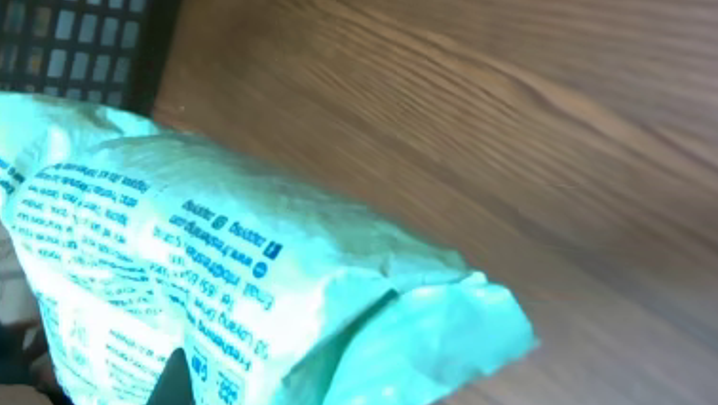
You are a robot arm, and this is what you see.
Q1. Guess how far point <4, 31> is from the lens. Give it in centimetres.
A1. 46.8 centimetres

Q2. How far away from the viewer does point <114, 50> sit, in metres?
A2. 0.559 metres

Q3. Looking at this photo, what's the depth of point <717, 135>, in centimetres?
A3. 30.5 centimetres

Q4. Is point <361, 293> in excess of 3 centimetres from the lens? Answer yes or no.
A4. yes

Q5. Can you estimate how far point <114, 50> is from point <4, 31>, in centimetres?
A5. 10.9 centimetres

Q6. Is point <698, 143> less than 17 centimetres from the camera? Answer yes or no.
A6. no

